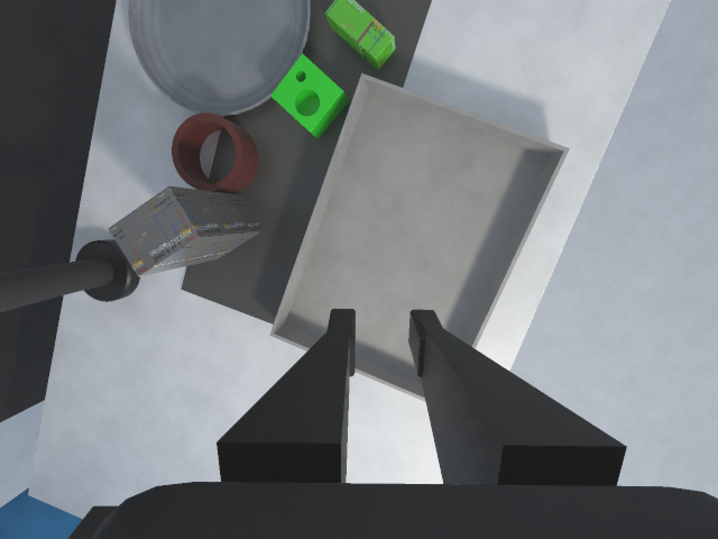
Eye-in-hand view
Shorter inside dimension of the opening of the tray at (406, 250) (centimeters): 23.5 cm
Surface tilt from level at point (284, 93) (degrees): 0 degrees
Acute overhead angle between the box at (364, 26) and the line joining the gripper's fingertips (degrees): 41 degrees
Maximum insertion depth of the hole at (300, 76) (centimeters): 1.9 cm
